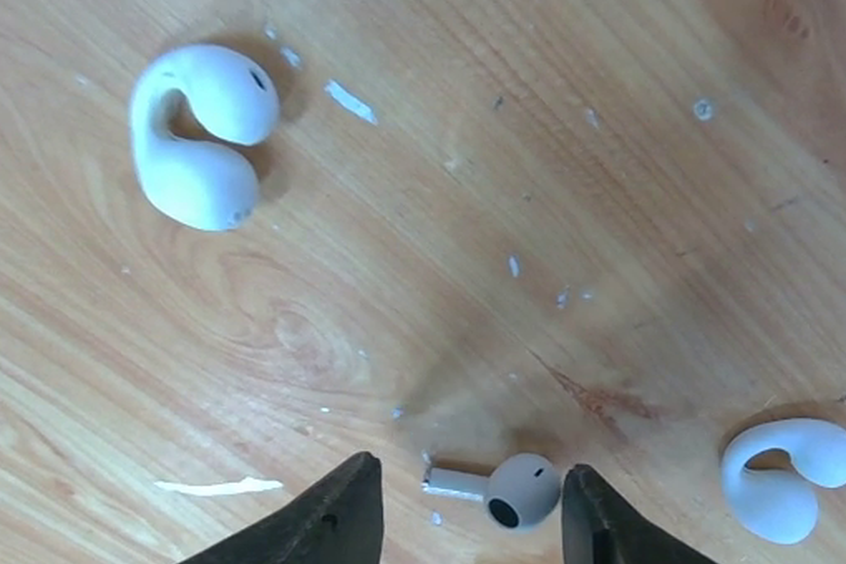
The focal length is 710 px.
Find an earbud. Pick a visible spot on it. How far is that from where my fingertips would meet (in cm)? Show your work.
Where the fingertips would meet: pixel (470, 470), depth ~ 14.9 cm
Earbud: pixel (196, 173), depth ~ 11.0 cm
Ahead = object depth - fingertip depth = 11.0 - 14.9 = -3.9 cm
Right of the fingertips ~ -4.1 cm
Down from the fingertips ~ -5.1 cm
Straight-line distance = sqrt(ahead**2 + right**2 + down**2) = sqrt((-3.9)**2 + (-4.1)**2 + (-5.1)**2) = 7.6 cm
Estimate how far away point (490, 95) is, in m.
0.108
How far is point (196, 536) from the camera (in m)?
0.193
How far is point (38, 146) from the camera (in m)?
0.123
